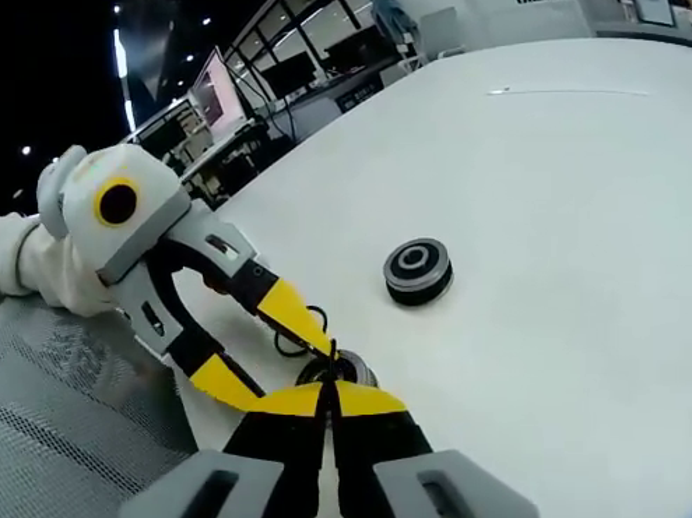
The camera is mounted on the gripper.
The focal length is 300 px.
Query: What is the true 3D distance from the wheel at (320, 369) to the spot at (421, 161)?
1: 0.257 m
2: 0.149 m
3: 0.444 m
4: 0.765 m
Result: 1
Query: When you look at this picture and think about how far things are from the camera, which would you say is nearer, the wheel at (320, 369) or the spot at (248, 205)?
1: the wheel at (320, 369)
2: the spot at (248, 205)
Result: 1
Query: please estimate depth for the spot at (421, 161)
1: 0.611 m
2: 1.190 m
3: 2.317 m
4: 0.314 m
Result: 4
Query: Depth estimate for the spot at (203, 236), please.
1: 0.159 m
2: 0.348 m
Result: 1
